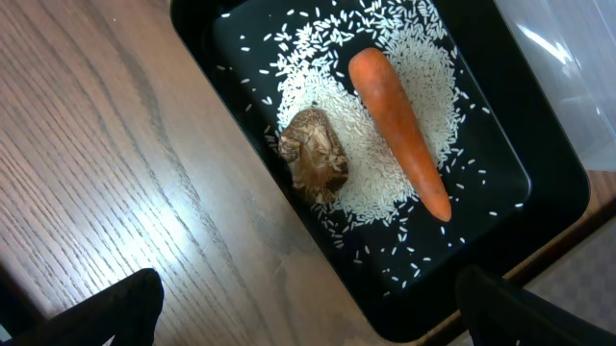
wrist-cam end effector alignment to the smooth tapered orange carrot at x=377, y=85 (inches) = right 1.8; up 1.3
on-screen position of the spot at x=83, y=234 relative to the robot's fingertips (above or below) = above
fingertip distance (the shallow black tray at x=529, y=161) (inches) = 9.4
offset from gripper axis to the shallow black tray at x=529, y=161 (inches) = right 7.0; down 1.2
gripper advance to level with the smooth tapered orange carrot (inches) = 5.7
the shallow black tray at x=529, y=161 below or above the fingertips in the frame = above
